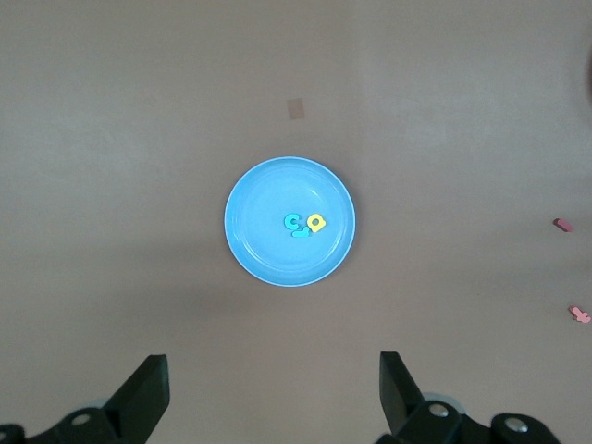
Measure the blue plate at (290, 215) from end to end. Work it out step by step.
Actual size ≈ 19.6 cm
Opposite edges: (289, 157), (289, 286)
Apparent size = 286 - 157 = 129 px
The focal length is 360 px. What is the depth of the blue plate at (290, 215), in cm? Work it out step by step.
Depth = focal length · actual size / apparent size = 360 · 19.6 / 129 = 54.7 cm
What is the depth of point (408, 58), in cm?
52.1
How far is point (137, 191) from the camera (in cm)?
56.4
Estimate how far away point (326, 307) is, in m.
0.58
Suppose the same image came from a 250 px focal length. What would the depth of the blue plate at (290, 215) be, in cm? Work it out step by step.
Depth = focal length · actual size / apparent size = 250 · 19.6 / 129 = 38.0 cm
